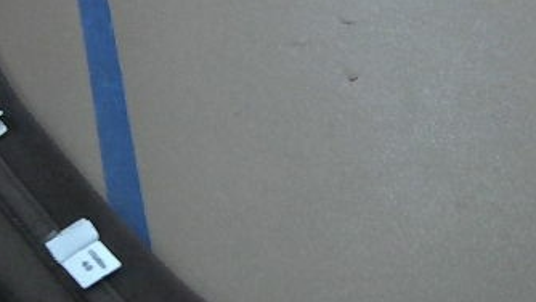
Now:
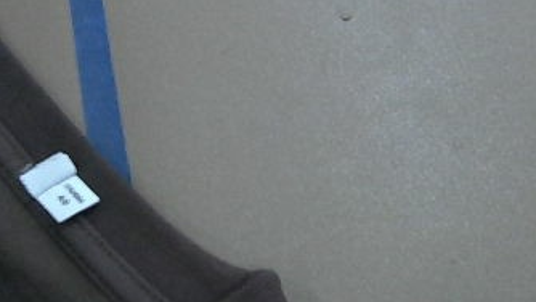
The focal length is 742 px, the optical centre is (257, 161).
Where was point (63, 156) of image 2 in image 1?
[86, 222]
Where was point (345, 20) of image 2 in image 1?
[352, 80]
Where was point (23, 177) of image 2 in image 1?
[49, 243]
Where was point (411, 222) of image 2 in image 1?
[418, 281]
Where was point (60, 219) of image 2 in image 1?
[84, 284]
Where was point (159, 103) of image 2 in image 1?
[176, 166]
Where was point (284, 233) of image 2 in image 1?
[297, 294]
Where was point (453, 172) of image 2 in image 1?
[457, 231]
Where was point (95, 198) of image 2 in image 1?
[117, 263]
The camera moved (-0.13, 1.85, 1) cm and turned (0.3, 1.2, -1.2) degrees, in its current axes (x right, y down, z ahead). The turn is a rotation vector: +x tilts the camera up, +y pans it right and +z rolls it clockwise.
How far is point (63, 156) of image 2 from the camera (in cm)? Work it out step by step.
Match in image 1: (86, 222)
Lens distortion: small
Corrected for the turn = (86, 222) rotated by (-0.3, -1.2, 1.2) degrees = (68, 222)
Shift in y = 222 - 156 = 66 px
Pixels from centre = 222 - 161 = 61 px
Depth = (focal length * move down - pixels from centre * move ahead) / shift = (742 * 1.85 - 61 * 1) / 66 = (1372.7 - 61) / 66 = 1311.7 / 66 = 19.9 cm
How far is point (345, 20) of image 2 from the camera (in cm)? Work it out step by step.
Match in image 1: (352, 80)
Lens distortion: small
Corrected for the turn = (352, 80) rotated by (-0.3, -1.2, 1.2) degrees = (338, 86)
Shift in y = 86 - 20 = 66 px
Pixels from centre = 86 - 161 = -75 px
Depth = (focal length * move down - pixels from centre * move ahead) / shift = (742 * 1.85 - (-75) * 1) / 66 = (1372.7 - (-75)) / 66 = 1447.7 / 66 = 21.9 cm
